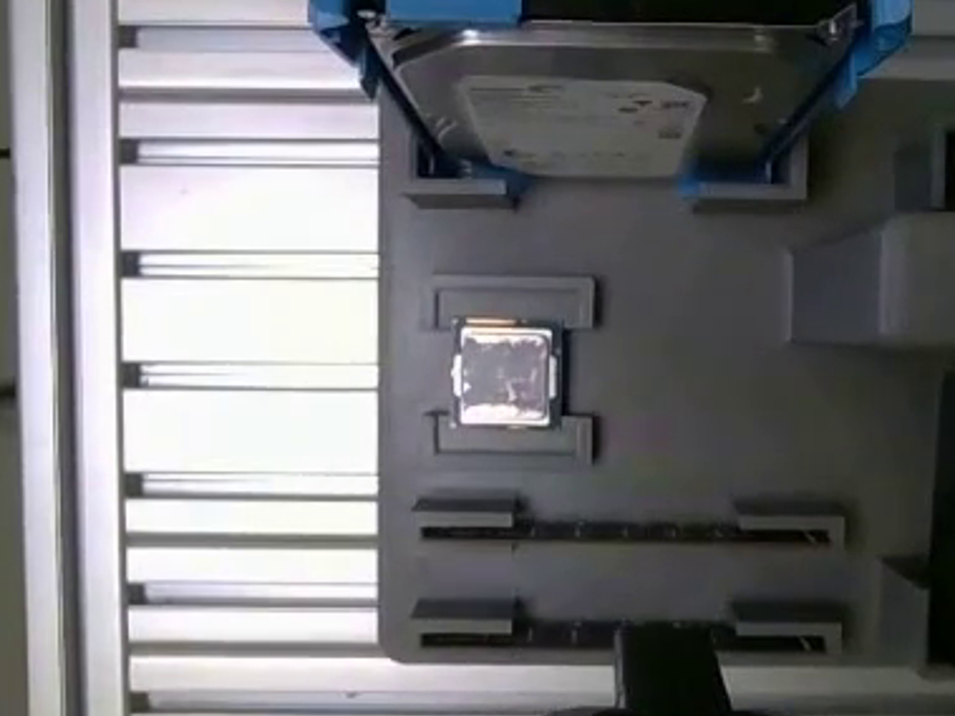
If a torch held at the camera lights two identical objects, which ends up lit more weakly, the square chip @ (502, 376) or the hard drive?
the square chip
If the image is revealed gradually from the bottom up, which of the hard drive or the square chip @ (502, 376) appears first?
the square chip
